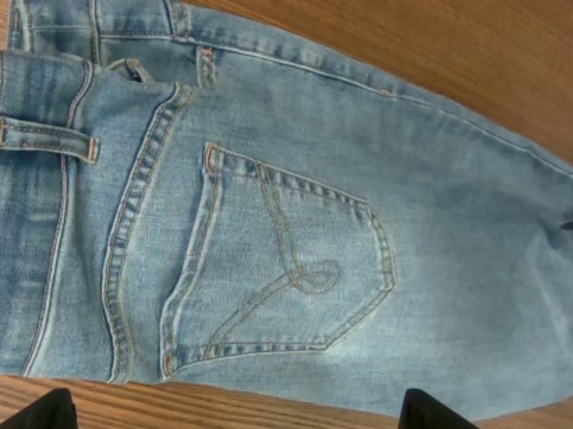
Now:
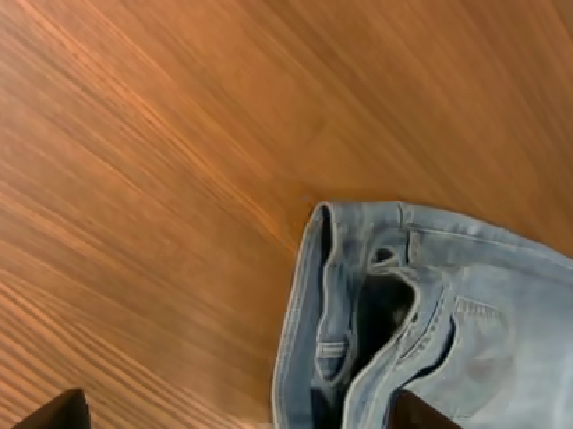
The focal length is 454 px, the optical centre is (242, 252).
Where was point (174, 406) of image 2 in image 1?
[198, 414]
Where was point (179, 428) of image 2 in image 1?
out of view
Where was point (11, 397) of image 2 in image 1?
out of view
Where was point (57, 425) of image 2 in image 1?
on the gripper
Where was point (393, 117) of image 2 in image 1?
[340, 30]
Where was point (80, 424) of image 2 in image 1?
on the gripper
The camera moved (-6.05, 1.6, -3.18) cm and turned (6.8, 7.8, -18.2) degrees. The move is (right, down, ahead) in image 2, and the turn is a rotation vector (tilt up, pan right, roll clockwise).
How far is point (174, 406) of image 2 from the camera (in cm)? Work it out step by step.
In image 1: (198, 414)
Lens distortion: small
Corrected for the turn = (198, 414) rotated by (-6.8, -7.8, 18.2) degrees = (70, 449)
Shift in x = 70 - 174 = -104 px
Pixels from centre = 70 - 242 = -172 px
Depth = (focal length * move right - pixels from centre * move ahead) / shift = (454 * (-6.05) - (-172) * (-3.18)) / (-104) = (-2746.7 - 546.96) / (-104) = -3293.66 / (-104) = 31.7 cm
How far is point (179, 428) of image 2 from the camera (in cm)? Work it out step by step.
In image 1: out of view, so can't triangulate
Depth ≈ 31.5 cm
